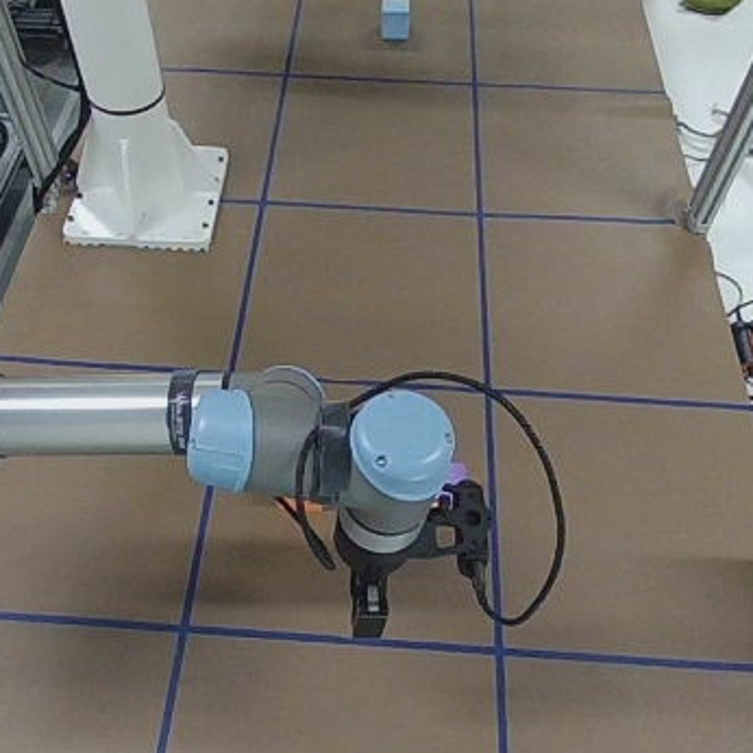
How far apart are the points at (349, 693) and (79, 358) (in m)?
0.666
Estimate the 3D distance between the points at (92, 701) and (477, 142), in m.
1.209
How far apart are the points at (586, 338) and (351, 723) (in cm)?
70.9
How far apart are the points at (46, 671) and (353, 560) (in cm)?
50.3
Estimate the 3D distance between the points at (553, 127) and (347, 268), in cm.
57.9
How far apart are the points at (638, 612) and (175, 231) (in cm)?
96.0
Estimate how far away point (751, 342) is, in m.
1.371
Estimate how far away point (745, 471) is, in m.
1.154
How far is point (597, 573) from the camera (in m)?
1.064
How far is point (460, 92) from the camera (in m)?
1.687
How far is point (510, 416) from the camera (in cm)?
120.9
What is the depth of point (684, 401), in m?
1.225
